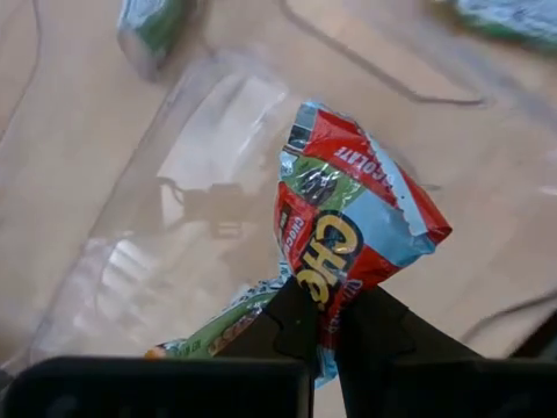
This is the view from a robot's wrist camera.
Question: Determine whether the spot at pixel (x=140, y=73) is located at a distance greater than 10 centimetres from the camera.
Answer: yes

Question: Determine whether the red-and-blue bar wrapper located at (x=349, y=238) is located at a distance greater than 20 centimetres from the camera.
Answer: no

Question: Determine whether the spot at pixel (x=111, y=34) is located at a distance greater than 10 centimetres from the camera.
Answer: yes

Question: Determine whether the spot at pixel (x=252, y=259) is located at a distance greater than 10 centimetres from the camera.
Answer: yes

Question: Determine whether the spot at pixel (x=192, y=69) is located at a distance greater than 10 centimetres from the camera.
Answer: yes

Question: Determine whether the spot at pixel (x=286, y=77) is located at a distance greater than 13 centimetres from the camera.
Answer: yes

